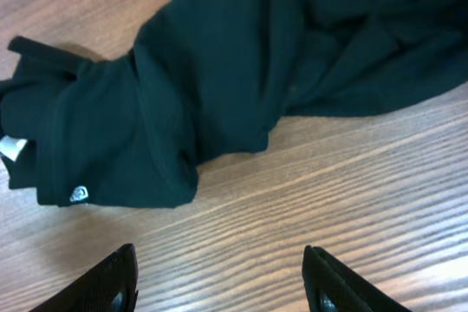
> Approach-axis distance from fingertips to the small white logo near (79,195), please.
138 mm
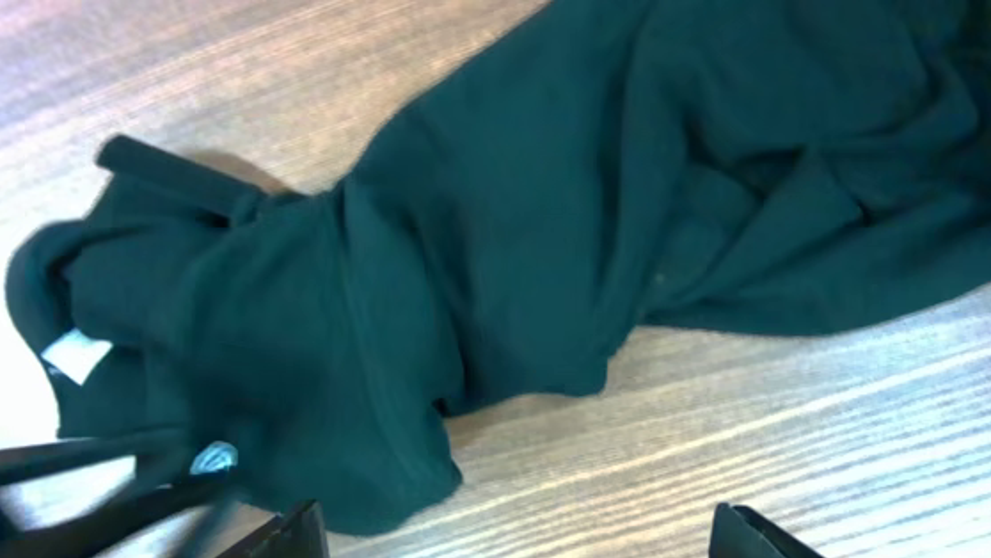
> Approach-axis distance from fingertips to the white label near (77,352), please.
154 mm
